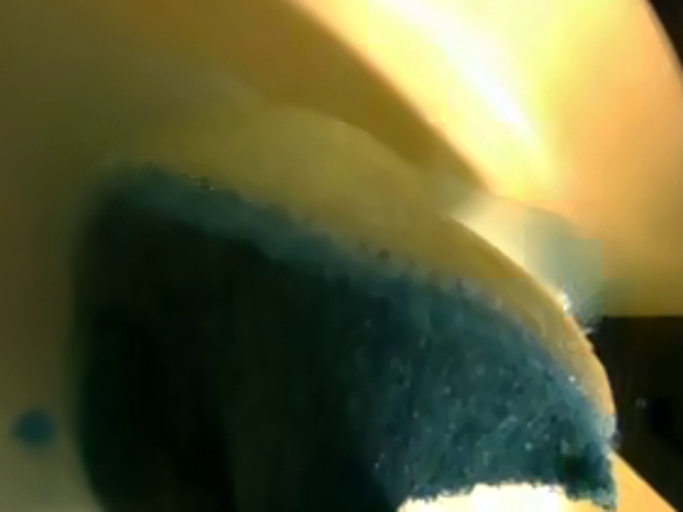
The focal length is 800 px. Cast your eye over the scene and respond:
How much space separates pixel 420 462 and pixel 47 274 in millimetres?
47

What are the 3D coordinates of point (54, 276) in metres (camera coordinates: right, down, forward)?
(-0.033, 0.002, 0.090)

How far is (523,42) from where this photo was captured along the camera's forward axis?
103 millimetres

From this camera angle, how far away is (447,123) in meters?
0.108

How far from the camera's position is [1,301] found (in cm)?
8.9

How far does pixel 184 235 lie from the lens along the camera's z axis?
8.5cm

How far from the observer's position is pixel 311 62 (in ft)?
0.315

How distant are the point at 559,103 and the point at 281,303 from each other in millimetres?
54

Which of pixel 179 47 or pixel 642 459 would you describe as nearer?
pixel 179 47

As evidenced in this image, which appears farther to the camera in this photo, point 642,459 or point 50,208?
point 642,459

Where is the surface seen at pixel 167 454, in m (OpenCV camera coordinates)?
(-0.020, 0.023, 0.089)

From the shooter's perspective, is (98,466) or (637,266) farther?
(637,266)

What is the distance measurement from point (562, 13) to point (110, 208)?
0.200 feet

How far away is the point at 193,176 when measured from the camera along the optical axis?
0.086 m

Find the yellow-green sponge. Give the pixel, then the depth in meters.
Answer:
(340,359), 0.077 meters

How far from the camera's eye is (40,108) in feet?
0.271

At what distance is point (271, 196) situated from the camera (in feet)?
0.273
